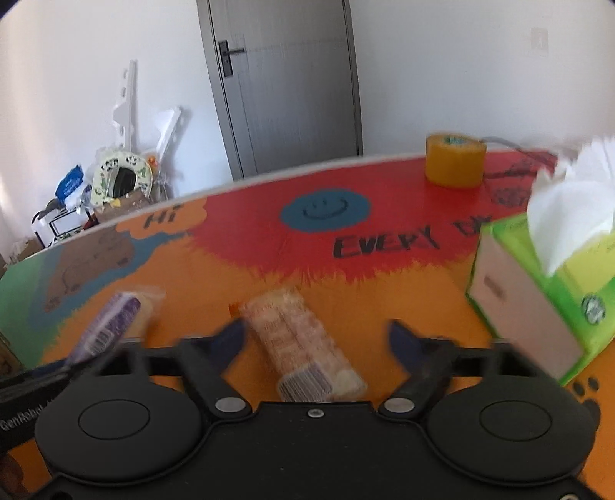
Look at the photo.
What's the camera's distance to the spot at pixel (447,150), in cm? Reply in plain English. Roughly 29.3 cm from the viewpoint.
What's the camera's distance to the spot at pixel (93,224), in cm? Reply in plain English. Roughly 145.8 cm from the viewpoint.
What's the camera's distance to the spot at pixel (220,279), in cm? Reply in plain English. Roughly 22.9 cm from the viewpoint.
